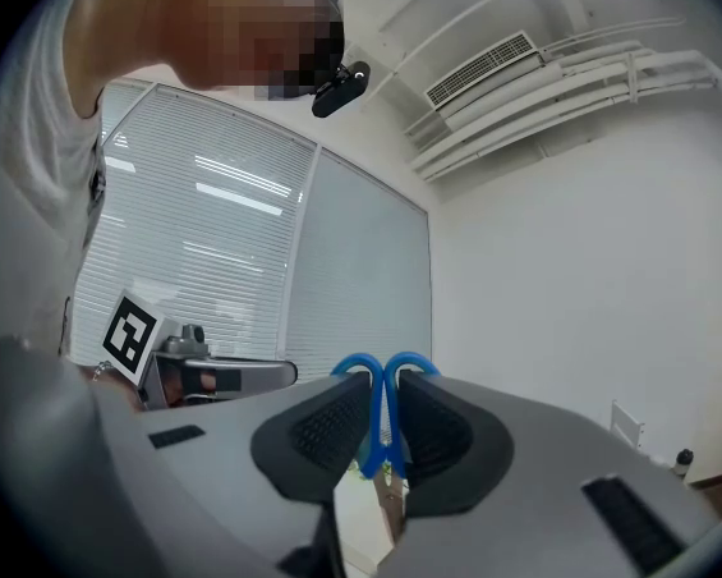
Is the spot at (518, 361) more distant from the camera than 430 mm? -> Yep.
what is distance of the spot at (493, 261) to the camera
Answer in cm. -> 132 cm.
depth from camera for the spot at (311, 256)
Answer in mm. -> 950 mm.
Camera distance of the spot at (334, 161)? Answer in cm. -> 109 cm.
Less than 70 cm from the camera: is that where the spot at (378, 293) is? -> Nope.
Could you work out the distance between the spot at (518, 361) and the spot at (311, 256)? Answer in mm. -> 1465 mm.
